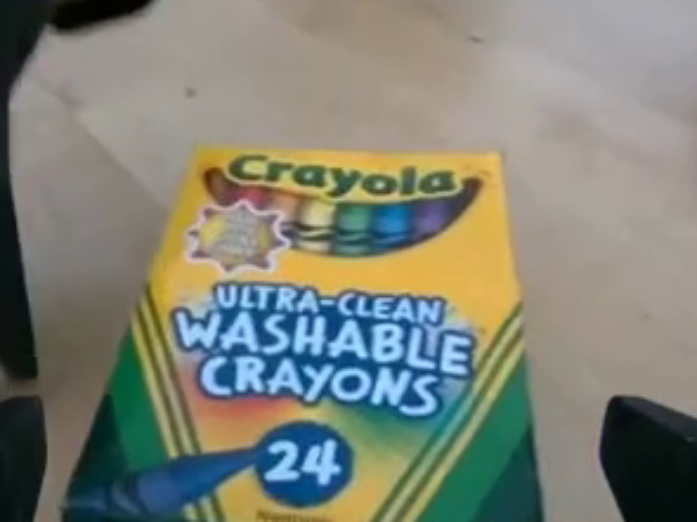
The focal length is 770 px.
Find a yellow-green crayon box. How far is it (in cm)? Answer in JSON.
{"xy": [305, 490], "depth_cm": 11.5}
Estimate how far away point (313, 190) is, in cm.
16.8
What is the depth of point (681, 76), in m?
0.238
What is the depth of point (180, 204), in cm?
16.8
